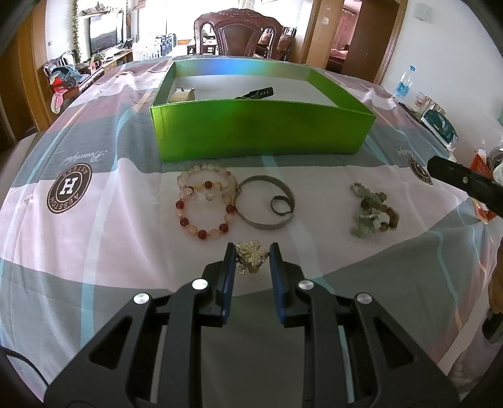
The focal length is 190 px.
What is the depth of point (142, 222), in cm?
15.1
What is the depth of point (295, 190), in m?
0.201
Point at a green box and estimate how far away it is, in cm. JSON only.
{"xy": [261, 132], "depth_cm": 19.8}
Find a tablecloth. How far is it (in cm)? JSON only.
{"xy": [94, 238], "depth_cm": 13.4}
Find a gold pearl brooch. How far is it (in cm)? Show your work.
Pixel: (249, 256)
Edge pixels: (251, 241), (253, 274)
Span in pixels = sqrt((253 - 251)^2 + (274 - 241)^2) = 33 px
Actual span: about 2.2 cm
Distance = focal length * actual span / span in pixels = 190 * 2.2 / 33 = 12.7 cm
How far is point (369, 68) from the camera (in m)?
2.026
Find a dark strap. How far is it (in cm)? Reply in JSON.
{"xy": [258, 93], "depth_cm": 30.3}
